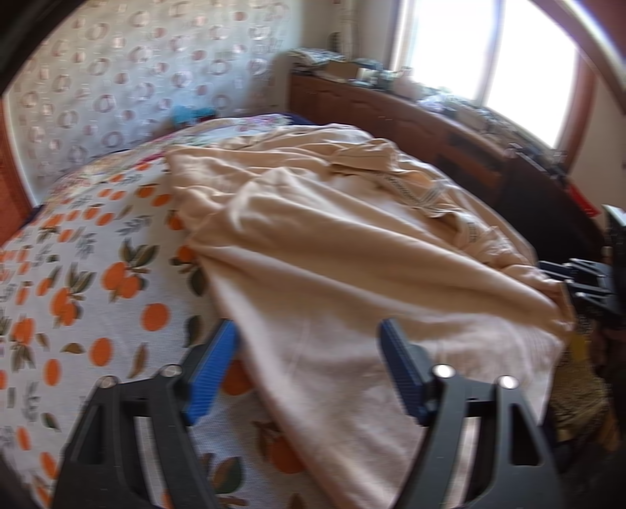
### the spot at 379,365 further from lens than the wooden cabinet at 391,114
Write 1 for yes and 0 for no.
0

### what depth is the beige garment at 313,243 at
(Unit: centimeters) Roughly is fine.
roughly 16 cm

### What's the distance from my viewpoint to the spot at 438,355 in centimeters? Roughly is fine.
roughly 12 cm

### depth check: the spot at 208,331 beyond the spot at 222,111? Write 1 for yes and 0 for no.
0

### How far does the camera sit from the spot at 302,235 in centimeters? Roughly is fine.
roughly 16 cm

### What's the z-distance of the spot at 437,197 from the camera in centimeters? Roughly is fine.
roughly 22 cm

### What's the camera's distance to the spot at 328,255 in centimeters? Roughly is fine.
roughly 16 cm

